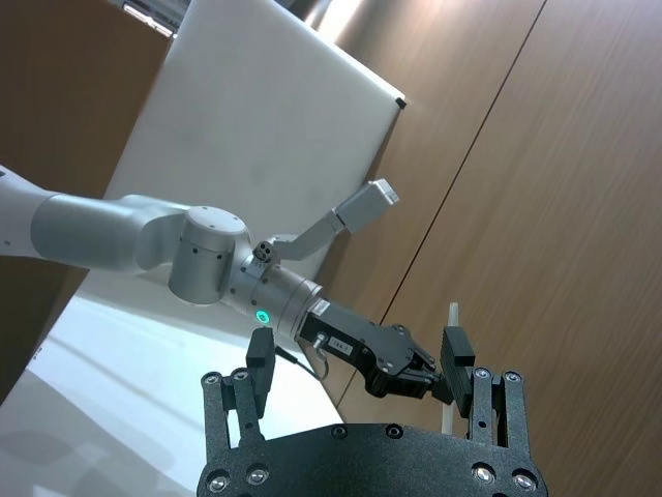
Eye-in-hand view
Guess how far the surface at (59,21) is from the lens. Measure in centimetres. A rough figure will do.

The surface at (59,21) sits about 74 cm away.

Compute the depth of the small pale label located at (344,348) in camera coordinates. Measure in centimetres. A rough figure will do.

Close to 35 cm.

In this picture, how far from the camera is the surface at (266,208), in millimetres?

The surface at (266,208) sits about 996 mm away.

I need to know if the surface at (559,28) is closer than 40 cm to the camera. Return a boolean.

False

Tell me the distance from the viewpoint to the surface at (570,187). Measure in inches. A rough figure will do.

21 in or so.

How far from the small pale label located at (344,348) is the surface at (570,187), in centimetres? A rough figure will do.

roughly 39 cm

